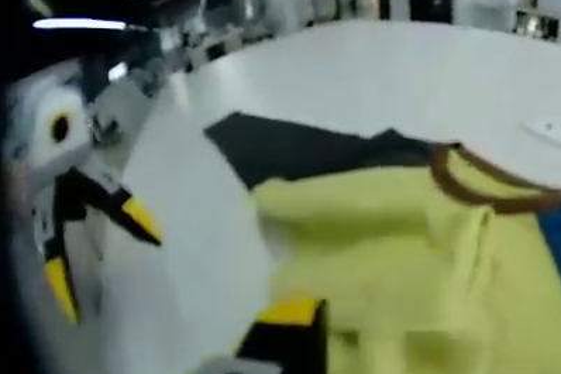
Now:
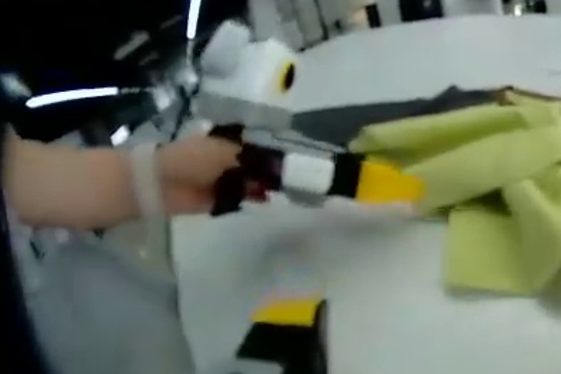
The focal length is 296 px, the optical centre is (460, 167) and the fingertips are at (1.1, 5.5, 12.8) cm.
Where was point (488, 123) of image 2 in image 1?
[386, 220]
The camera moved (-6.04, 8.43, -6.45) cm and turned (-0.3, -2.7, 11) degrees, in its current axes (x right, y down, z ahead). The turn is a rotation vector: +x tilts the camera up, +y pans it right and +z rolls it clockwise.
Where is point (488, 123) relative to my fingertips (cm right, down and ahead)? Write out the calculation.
Same point in image 1: (386, 220)
Lens distortion: small
With the camera's turn undone = (386, 220) rotated by (0.3, 2.7, -11) degrees = (412, 230)
Disparity in y = 230 − 123 = 107 px
Pixels from centre = 230 − 167 = 63 px
Depth = (focal length × move down − pixels from centre × move ahead) ÷ disparity = (296 × 8.43 − 63 × (-6.45)) ÷ 107 = (2495.28 − (-406.35)) ÷ 107 = 2901.63 ÷ 107 = 27.1 cm
Right of the camera = (x − centre x) × depth ÷ focal length = (488 − 460) × 27.1 ÷ 296 = 2.6 cm
Down from the camera = (y − centre y) × depth ÷ focal length = (123 − 167) × 27.1 ÷ 296 = -4.0 cm
Offset = (right, down, depth) − fingertips = (2.6, -4.0, 27.1) − (1.1, 5.5, 12.8) = (1.5, -9.5, 14.3) cm
Is that point where the fingertips would close? no
